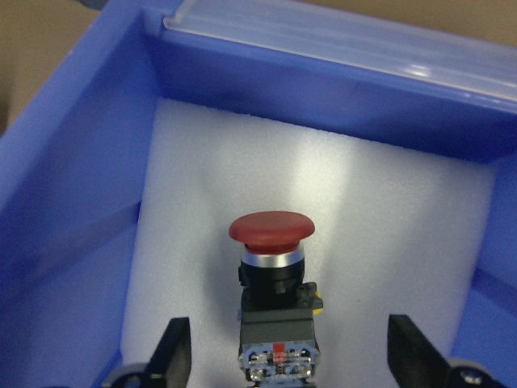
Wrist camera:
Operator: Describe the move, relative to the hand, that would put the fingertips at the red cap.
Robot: 8 mm left / 41 mm up / 4 mm forward.
